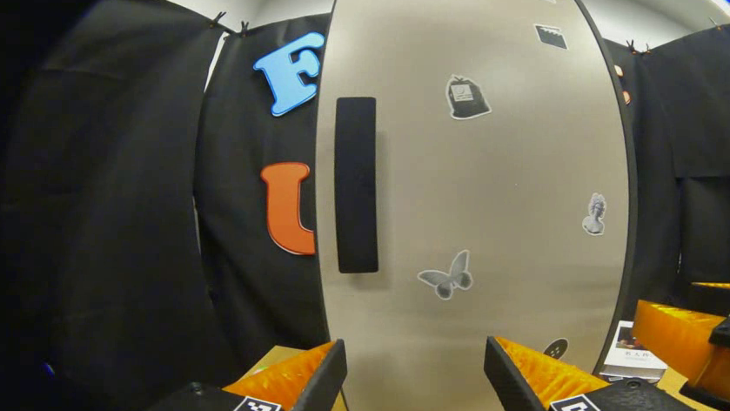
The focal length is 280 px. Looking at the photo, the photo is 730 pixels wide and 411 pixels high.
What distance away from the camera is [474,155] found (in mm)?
219

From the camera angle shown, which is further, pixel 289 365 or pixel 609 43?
pixel 609 43

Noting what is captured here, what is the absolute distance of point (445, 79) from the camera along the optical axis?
0.718 ft

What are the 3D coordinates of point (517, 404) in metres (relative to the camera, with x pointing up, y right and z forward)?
(-0.091, 0.055, 0.071)

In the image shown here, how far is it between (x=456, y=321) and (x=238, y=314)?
794mm

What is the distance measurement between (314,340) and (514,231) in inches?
28.49

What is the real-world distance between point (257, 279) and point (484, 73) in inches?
30.89

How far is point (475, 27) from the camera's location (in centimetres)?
22.0

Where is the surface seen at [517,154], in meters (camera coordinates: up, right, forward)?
(0.055, 0.135, 0.220)

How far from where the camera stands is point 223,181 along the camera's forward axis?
30.72 inches

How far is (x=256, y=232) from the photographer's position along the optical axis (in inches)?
29.82

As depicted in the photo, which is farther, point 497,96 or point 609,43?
point 609,43

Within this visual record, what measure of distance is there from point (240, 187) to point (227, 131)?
8.64 inches

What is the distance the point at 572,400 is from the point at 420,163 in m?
0.203

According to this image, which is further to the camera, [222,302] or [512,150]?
[222,302]

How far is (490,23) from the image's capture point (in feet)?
0.724

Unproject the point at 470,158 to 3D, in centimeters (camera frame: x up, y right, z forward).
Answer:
(4.6, 8.7, 21.9)

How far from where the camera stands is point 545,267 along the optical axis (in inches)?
8.69

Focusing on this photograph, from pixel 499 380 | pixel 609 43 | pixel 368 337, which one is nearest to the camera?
pixel 499 380

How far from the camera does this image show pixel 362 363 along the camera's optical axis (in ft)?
0.709

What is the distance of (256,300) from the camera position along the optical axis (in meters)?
0.761

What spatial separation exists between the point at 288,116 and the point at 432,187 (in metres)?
0.690

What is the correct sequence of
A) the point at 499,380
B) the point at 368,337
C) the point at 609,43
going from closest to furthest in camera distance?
the point at 499,380, the point at 368,337, the point at 609,43
